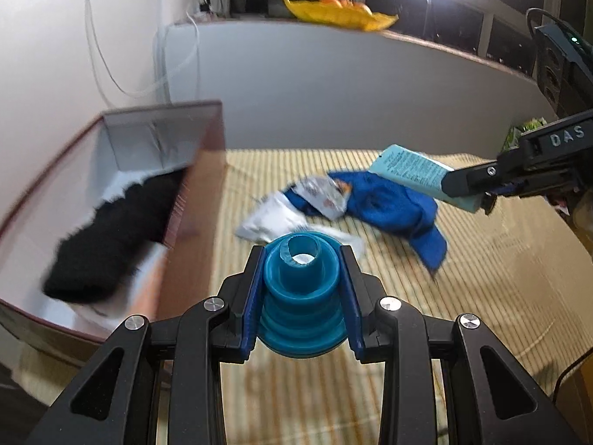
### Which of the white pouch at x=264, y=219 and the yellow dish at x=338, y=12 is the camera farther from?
the yellow dish

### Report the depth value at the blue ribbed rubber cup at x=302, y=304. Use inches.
3.7 inches

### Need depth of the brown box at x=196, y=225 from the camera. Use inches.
7.8 inches

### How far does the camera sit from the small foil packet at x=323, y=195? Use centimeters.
30.9 centimeters

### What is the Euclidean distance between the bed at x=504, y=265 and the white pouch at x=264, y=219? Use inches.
12.0 inches

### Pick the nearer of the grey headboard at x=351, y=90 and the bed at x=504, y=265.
the bed

